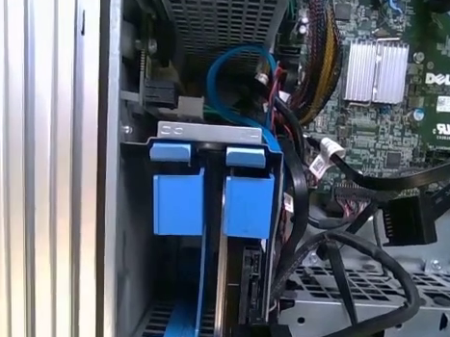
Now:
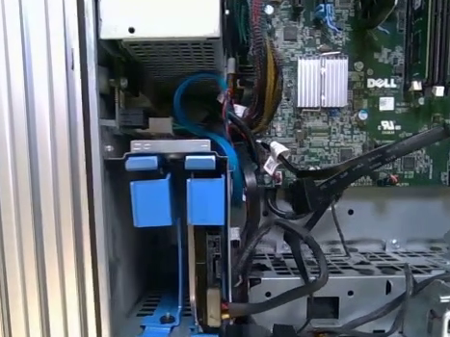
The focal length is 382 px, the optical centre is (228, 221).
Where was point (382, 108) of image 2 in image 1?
[439, 108]
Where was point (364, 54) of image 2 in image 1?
[426, 44]
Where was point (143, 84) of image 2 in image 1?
[174, 51]
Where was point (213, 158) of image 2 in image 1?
[262, 153]
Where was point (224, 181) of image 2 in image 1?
[273, 183]
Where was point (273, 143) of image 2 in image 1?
[325, 140]
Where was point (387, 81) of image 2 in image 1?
[449, 77]
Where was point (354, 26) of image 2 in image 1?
[417, 9]
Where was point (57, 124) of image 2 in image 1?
[60, 98]
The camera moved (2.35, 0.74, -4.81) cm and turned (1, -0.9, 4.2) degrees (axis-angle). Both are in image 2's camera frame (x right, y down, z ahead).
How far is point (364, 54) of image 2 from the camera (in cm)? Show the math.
In image 1: (426, 44)
Lens distortion: small
With the camera's turn undone = (426, 44) rotated by (-1, 0.9, -4.2) degrees = (419, 36)
Shift in x = 419 − 364 = 55 px
Pixels from centre = 419 − 228 = 191 px
Depth = (focal length × move right − pixels from centre × move ahead) ÷ shift = (382 × 2.35 − 191 × (-4.81)) ÷ 55 = (897.7 − (-918.71)) ÷ 55 = 1816.41 ÷ 55 = 33.0 cm
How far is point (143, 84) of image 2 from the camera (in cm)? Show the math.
In image 1: (174, 51)
Lens distortion: small
With the camera's turn undone = (174, 51) rotated by (-1, 0.9, -4.2) degrees = (169, 63)
Shift in x = 169 − 143 = 26 px
Pixels from centre = 169 − 228 = -59 px
Depth = (focal length × move right − pixels from centre × move ahead) ÷ shift = (382 × 2.35 − (-59) × (-4.81)) ÷ 26 = (897.7 − 283.79) ÷ 26 = 613.91 ÷ 26 = 23.6 cm
